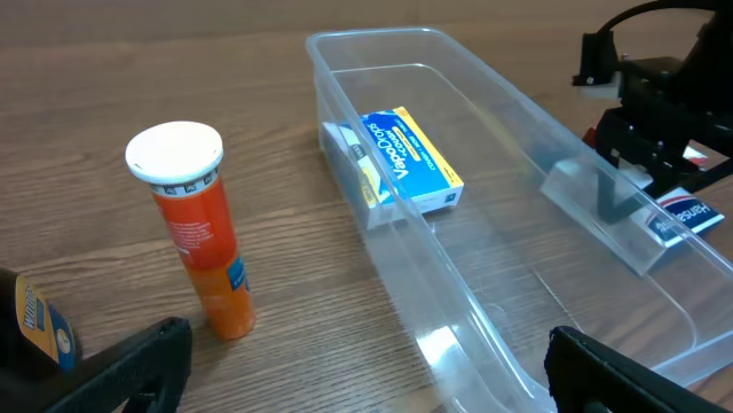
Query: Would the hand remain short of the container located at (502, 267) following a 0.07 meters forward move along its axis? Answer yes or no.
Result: Yes.
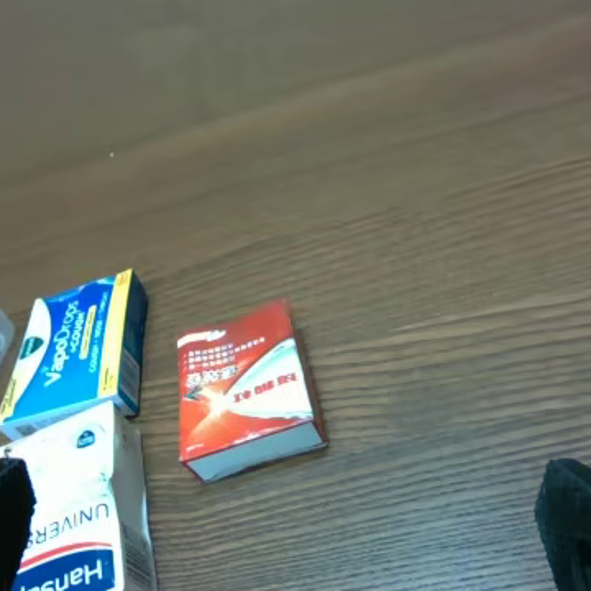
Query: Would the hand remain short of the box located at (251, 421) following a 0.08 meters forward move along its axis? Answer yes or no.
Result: Yes.
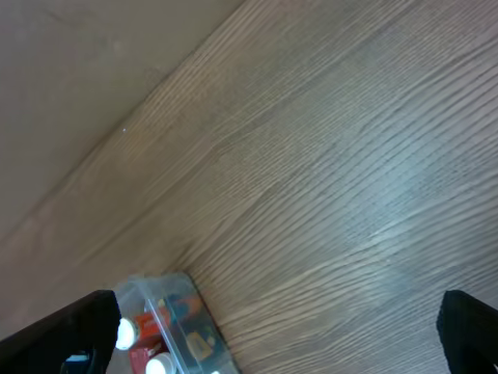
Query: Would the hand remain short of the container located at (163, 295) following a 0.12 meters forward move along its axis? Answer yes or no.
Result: Yes.
